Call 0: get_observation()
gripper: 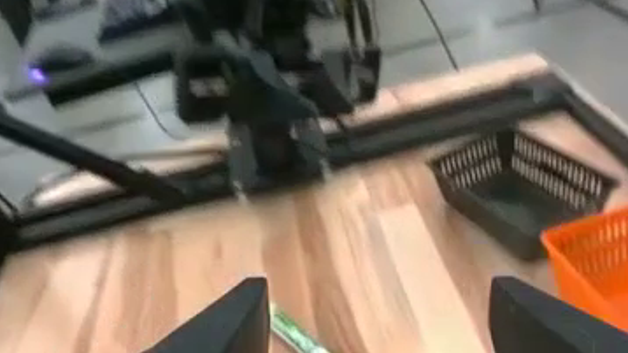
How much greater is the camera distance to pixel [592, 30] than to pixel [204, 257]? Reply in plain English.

Something like 2.20 metres.

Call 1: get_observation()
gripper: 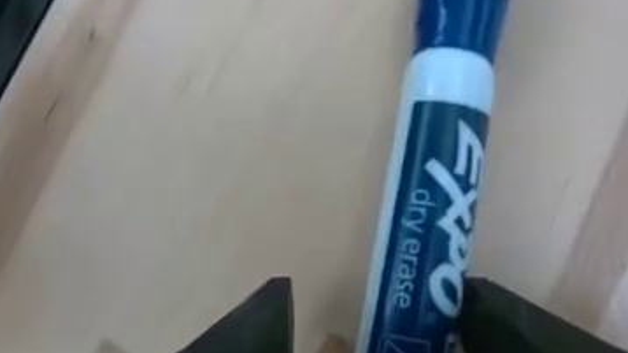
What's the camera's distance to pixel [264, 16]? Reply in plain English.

Maybe 0.11 metres.

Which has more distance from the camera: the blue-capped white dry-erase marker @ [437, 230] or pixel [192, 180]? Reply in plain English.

It's pixel [192, 180].

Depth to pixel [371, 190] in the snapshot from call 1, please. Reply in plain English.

It's 0.10 metres away.

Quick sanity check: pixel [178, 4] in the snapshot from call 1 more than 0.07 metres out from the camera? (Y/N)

Y

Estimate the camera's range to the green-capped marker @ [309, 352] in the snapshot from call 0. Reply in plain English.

0.47 metres.

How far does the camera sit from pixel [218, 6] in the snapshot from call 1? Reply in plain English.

0.12 metres, roughly.

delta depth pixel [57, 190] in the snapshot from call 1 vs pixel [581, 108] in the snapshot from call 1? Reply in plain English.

I'd say 0.02 metres.

